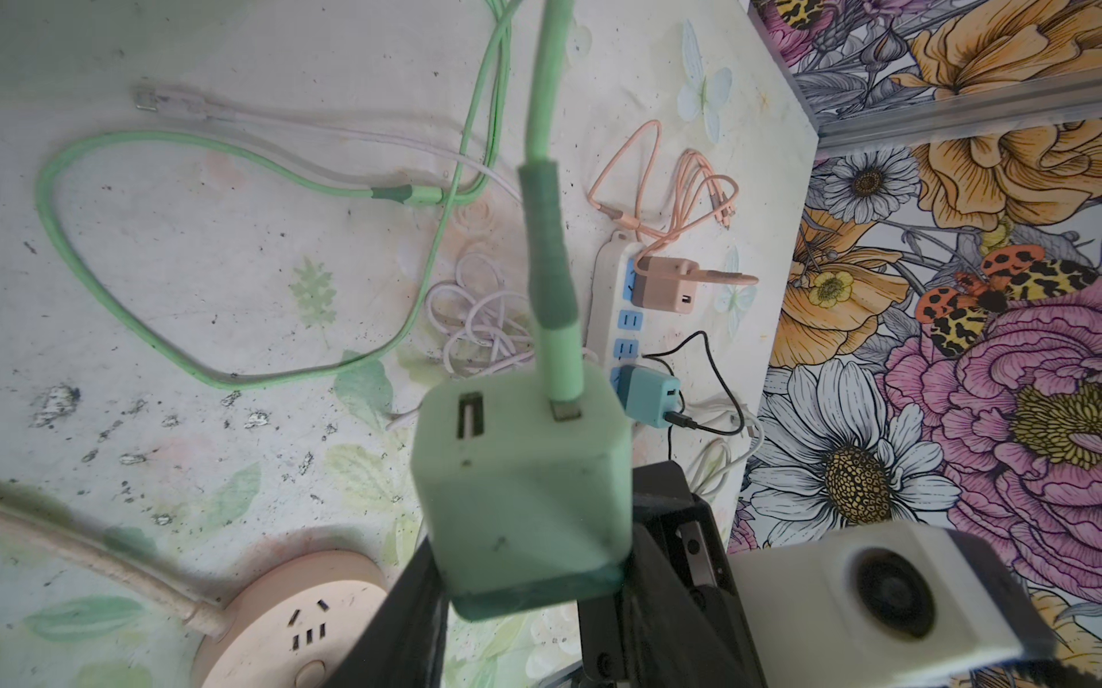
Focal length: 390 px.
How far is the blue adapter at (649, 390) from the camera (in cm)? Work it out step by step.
Actual size ~ 4.4 cm
Edge pixels: (640, 423), (655, 370)
Apparent size = sqrt((655 - 640)**2 + (423 - 370)**2) = 55 px
Depth = focal length * actual size / apparent size = 390 * 4.4 / 55 = 31.2 cm
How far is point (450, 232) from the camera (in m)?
0.259
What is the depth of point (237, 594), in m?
0.211
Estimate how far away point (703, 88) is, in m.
0.412
